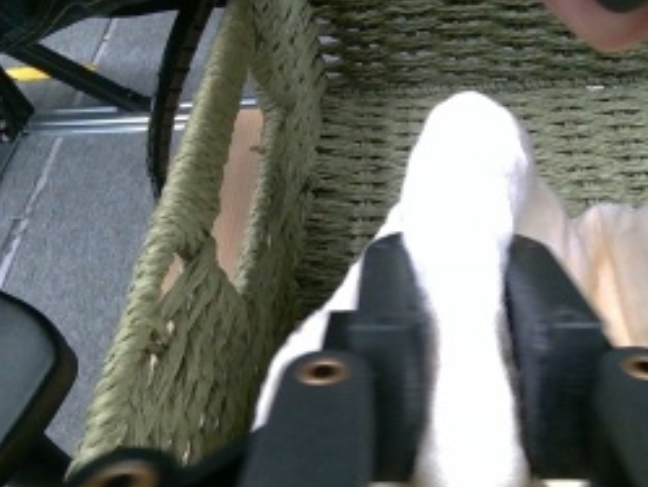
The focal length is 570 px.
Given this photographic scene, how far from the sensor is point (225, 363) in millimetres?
171

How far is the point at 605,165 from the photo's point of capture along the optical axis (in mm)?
262

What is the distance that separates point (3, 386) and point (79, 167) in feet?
3.773

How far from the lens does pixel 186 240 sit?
0.147 meters

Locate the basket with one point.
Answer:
[243,251]

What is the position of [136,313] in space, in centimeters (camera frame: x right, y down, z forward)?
(-4.0, 1.5, 12.9)

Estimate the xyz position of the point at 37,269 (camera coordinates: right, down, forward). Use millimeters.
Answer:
(-544, 50, 1175)

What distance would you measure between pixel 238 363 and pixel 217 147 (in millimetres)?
66

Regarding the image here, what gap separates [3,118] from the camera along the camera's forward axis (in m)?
1.313

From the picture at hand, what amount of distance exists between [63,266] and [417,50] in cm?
103.4

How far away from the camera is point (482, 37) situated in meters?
0.285

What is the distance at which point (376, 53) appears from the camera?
299mm

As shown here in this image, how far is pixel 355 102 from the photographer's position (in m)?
0.316

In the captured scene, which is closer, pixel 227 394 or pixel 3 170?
pixel 227 394

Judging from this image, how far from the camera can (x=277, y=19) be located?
230 mm

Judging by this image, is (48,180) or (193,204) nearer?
(193,204)

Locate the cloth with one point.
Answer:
(464, 188)

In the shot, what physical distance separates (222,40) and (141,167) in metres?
1.131

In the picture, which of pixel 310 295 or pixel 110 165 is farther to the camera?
pixel 110 165
